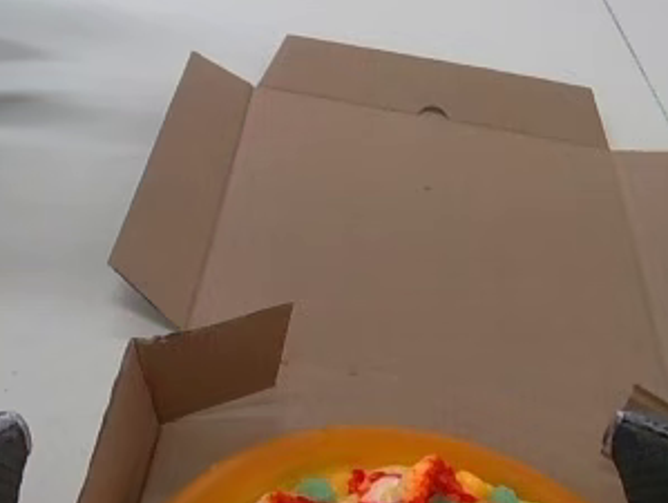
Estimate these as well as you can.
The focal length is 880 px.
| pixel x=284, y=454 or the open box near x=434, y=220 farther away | the open box near x=434, y=220 |
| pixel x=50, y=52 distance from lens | 43.5 centimetres |
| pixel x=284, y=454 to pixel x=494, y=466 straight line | 6.2 centimetres |
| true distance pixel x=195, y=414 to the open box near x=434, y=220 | 15.0 centimetres |
